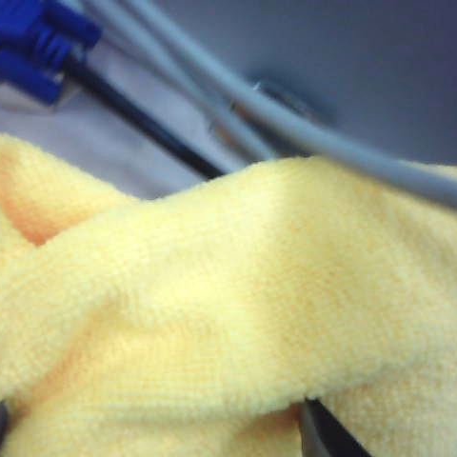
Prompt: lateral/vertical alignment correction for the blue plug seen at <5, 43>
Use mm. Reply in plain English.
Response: Translate 40 mm to the left and 64 mm up.

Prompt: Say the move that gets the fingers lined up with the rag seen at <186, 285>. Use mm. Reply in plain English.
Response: Approximately 8 mm to the right and 19 mm up.

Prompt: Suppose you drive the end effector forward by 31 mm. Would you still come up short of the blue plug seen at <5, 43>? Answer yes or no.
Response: Yes.

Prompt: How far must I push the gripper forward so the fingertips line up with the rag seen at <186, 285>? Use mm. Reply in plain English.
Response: That'd be 15 mm.

